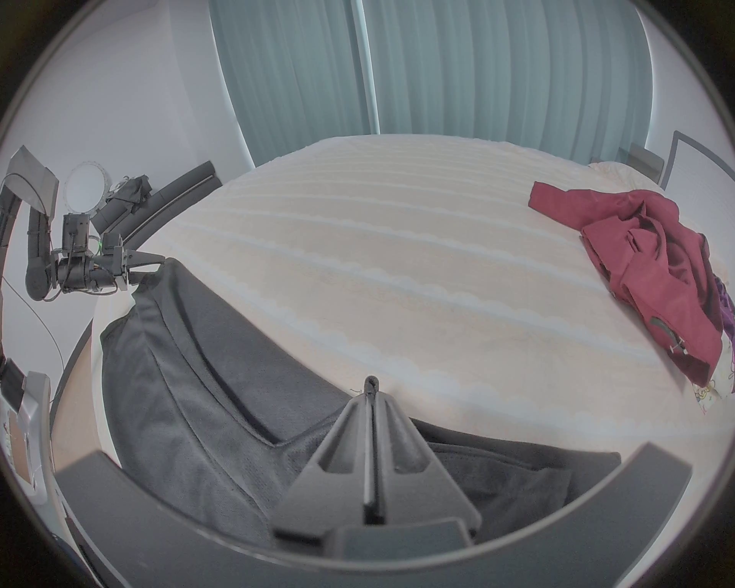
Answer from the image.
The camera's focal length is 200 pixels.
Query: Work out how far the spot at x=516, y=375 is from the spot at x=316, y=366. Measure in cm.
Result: 14.7 cm or so.
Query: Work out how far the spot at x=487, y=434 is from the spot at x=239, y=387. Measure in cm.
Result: 16.7 cm or so.
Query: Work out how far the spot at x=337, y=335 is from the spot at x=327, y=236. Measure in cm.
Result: 15.0 cm or so.
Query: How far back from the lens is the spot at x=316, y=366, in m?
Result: I'd say 0.143 m.
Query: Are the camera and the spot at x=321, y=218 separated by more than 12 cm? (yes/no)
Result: Yes
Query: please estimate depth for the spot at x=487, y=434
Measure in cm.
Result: Estimated at 9.5 cm.
